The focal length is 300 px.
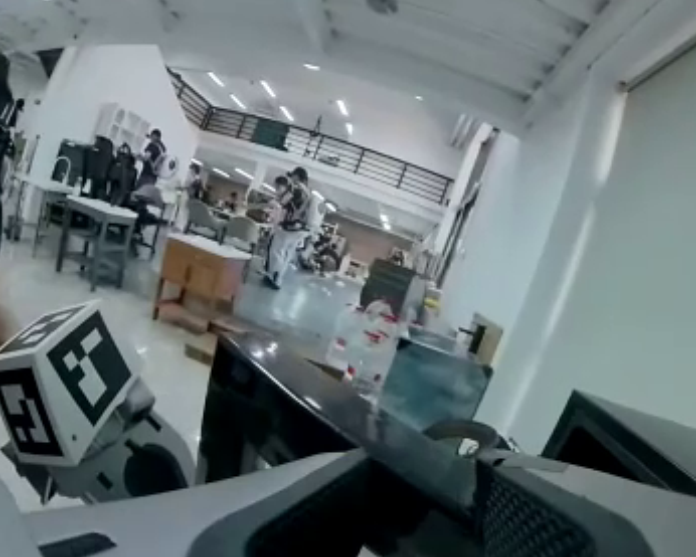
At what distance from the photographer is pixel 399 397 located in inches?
54.89

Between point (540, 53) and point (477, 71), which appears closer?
point (540, 53)

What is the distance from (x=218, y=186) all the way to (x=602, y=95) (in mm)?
4481

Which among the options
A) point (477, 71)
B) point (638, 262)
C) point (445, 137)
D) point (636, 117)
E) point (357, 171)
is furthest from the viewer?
point (357, 171)

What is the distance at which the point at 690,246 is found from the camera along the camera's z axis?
21.99 inches

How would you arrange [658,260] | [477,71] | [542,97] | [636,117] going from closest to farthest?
[658,260] < [636,117] < [542,97] < [477,71]

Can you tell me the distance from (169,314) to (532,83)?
133.13 inches

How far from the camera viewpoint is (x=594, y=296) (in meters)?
1.00

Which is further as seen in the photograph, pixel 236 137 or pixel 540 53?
pixel 236 137

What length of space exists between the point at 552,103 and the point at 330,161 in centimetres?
303.9

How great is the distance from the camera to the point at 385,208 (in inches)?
165.76

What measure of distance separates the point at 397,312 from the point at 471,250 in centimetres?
95.9

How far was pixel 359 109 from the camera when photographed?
151.97 inches

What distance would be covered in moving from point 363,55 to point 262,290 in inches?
99.40

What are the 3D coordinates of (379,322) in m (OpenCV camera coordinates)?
(0.210, 0.306, 2.081)

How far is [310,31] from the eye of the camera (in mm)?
2245

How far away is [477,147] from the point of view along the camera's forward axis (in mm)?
3592

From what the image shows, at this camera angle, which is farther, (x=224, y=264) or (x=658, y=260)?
(x=224, y=264)

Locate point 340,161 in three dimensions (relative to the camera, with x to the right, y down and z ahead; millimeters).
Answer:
(-135, -1642, 4246)

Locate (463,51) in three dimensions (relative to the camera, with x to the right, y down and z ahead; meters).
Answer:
(0.816, -1.834, 2.014)

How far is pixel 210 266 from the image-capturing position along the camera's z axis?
230.5cm

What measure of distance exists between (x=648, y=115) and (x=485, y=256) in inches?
58.88

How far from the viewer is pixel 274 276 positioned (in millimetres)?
3516
